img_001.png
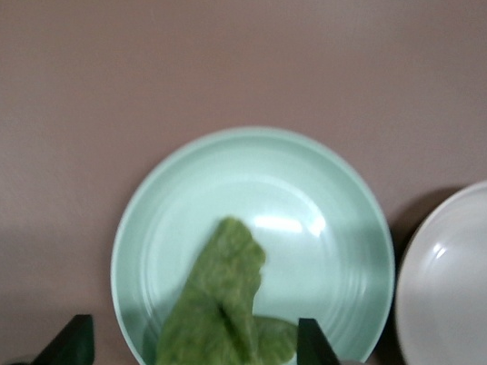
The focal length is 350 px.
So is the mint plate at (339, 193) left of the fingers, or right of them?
Right
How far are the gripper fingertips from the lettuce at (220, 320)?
75 millimeters
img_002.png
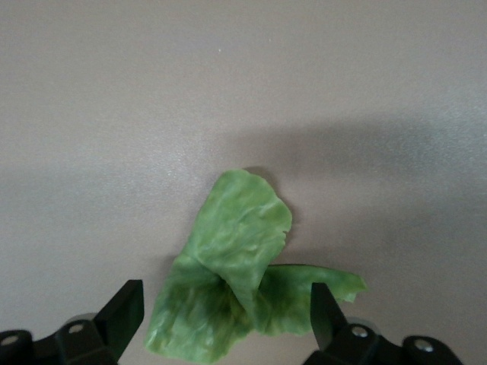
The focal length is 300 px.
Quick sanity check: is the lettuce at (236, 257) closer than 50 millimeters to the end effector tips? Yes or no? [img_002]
Yes
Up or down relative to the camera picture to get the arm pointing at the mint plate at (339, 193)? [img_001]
Up
